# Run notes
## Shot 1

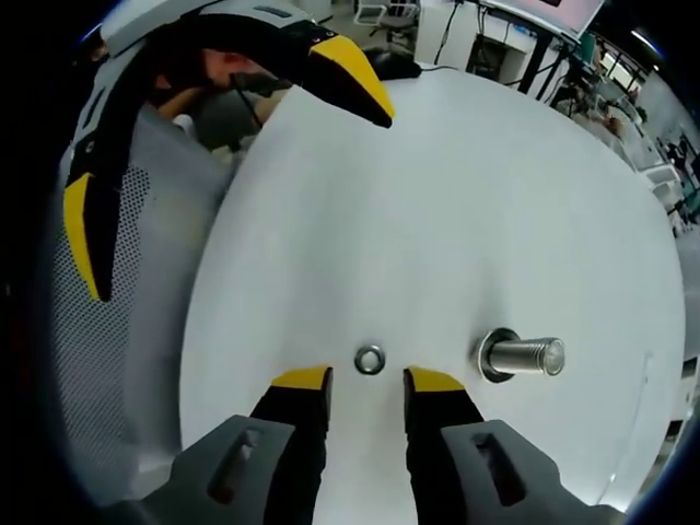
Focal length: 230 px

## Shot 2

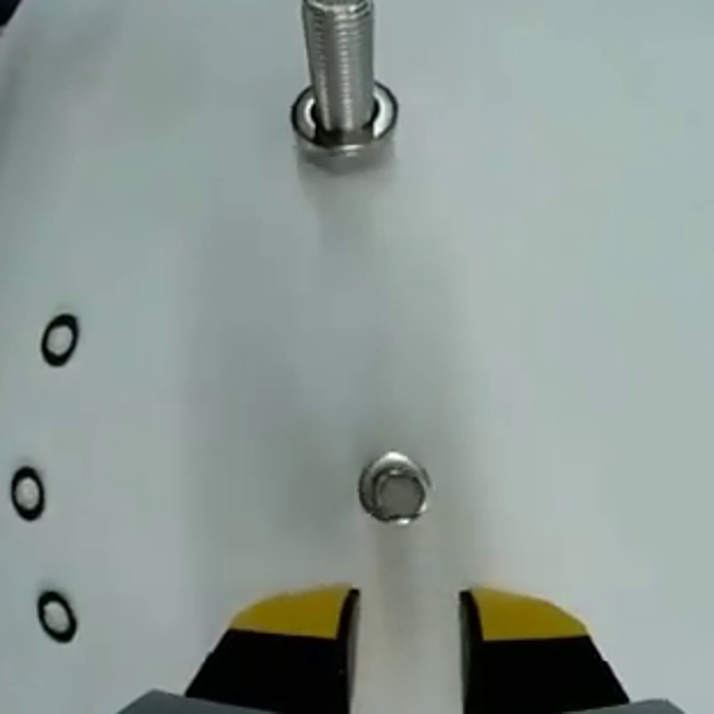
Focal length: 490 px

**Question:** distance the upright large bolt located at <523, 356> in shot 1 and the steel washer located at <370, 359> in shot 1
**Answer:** 0.088 m

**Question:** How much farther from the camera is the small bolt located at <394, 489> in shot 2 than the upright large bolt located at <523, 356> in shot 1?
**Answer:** 0.051 m

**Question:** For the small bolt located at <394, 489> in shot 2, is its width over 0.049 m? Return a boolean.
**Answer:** False

